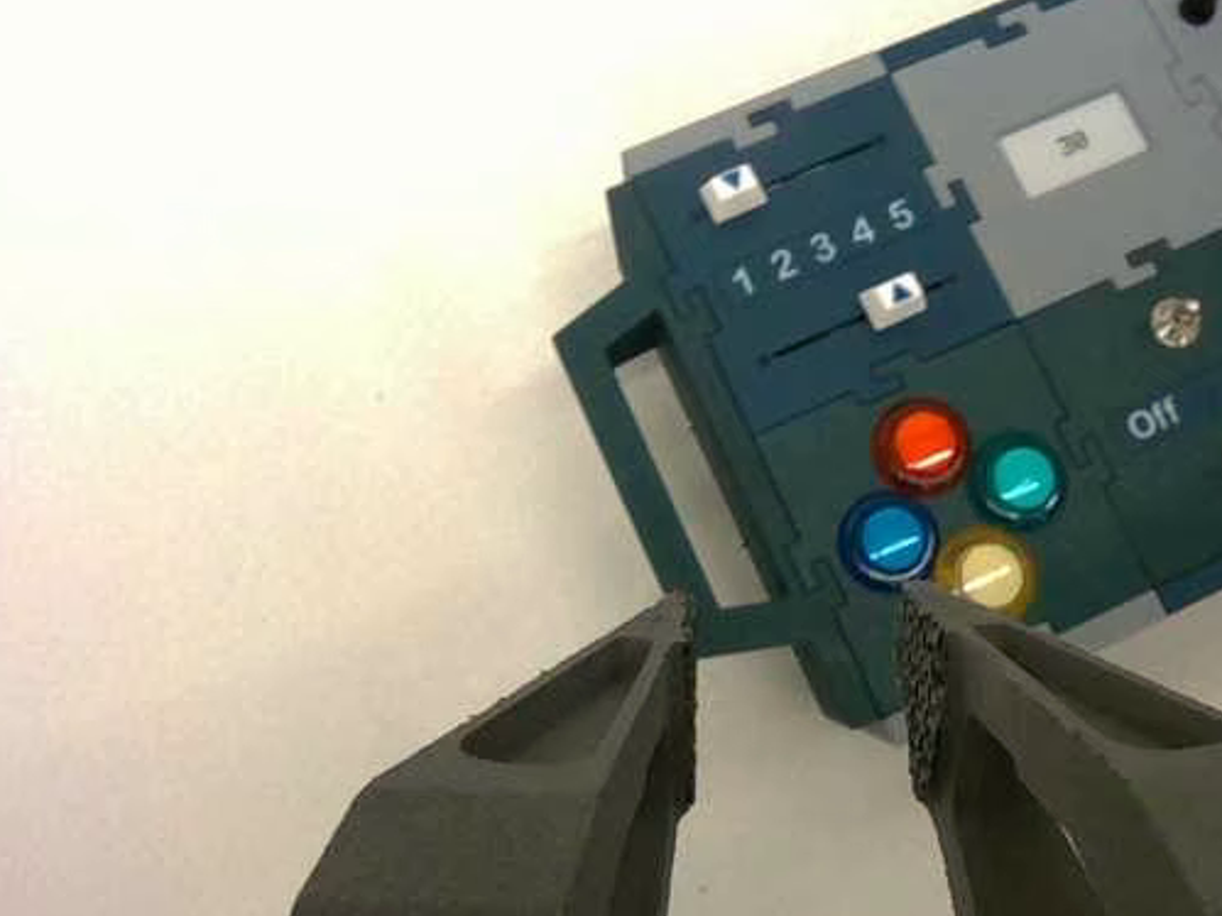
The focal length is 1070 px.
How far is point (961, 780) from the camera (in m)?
0.118
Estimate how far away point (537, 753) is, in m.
0.091
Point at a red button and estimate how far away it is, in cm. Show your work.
Position in the image: (924, 434)
Edges: (873, 446), (968, 446)
Apparent span = 968 - 873 = 95 px
Real span ~ 3.0 cm
Distance = focal length * real span / apparent span = 1070 * 3.0 / 95 = 33.8 cm
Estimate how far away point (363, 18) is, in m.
0.465
